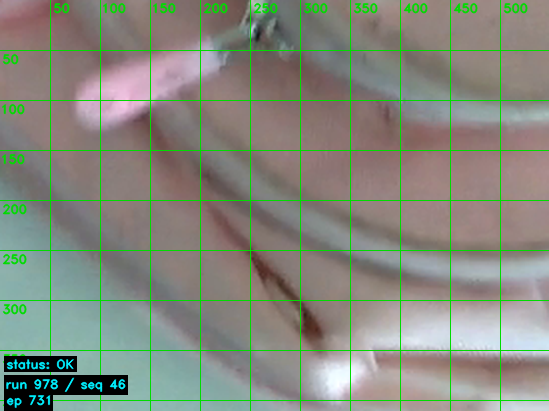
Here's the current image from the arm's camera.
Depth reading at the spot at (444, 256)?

6.7 in

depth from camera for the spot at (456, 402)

7.2 in

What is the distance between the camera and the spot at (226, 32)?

6.4 in

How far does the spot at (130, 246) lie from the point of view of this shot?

6.9 in

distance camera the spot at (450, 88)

6.1 in

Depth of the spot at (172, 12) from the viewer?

6.5 in

